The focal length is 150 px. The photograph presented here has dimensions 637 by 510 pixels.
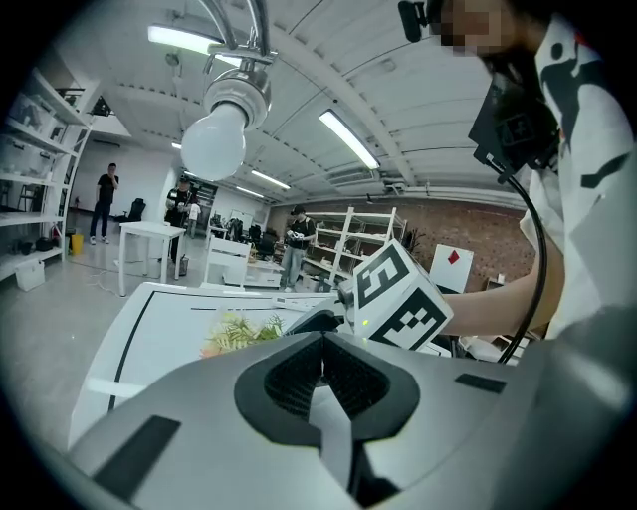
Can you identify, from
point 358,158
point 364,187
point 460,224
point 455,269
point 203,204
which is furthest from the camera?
point 203,204

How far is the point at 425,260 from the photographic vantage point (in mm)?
2432

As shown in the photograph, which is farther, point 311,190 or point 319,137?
point 311,190

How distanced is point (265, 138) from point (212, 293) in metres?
3.445

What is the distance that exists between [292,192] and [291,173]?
110.9 centimetres

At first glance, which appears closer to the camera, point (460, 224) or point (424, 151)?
point (424, 151)

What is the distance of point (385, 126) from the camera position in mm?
1628

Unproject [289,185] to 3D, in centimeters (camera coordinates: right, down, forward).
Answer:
(-94.9, -214.3, 420.6)

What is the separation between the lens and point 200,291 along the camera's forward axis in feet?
1.226

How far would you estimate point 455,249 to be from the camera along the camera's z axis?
1658 millimetres

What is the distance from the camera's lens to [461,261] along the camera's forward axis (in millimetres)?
1584

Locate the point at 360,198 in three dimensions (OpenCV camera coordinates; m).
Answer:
(1.035, -1.523, 3.695)

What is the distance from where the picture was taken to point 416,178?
2.588 meters

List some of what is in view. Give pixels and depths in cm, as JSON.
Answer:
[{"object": "flowers", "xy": [240, 332], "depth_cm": 14.0}]

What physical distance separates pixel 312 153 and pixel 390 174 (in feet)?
5.733

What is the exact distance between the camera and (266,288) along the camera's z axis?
2.623 m

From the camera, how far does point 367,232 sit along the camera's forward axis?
339.4cm

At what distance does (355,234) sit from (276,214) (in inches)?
136.32
